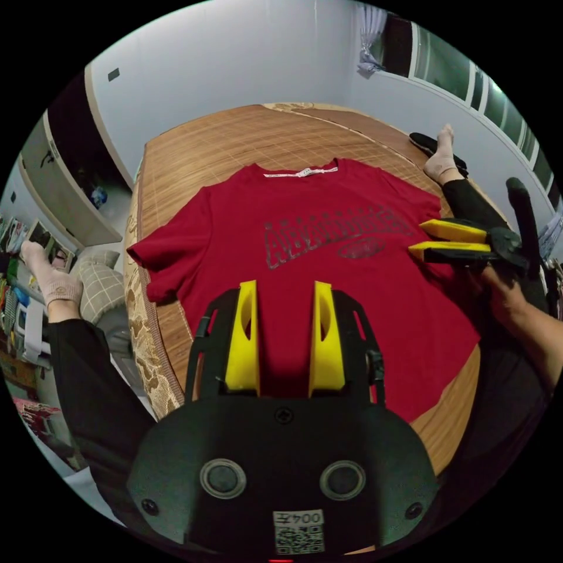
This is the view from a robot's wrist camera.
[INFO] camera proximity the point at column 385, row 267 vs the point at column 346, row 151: the point at column 385, row 267
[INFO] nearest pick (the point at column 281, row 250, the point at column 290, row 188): the point at column 281, row 250
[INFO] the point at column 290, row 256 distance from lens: 0.210 metres
